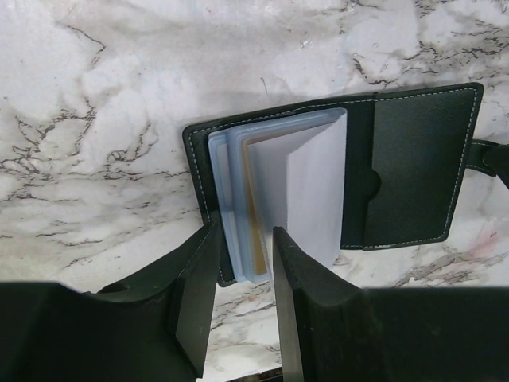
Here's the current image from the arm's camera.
Question: Can the camera see the tan-gold credit card right now? Yes or no?
Answer: Yes.

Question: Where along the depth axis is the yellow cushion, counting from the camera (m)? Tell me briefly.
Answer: I don't see any yellow cushion in this image.

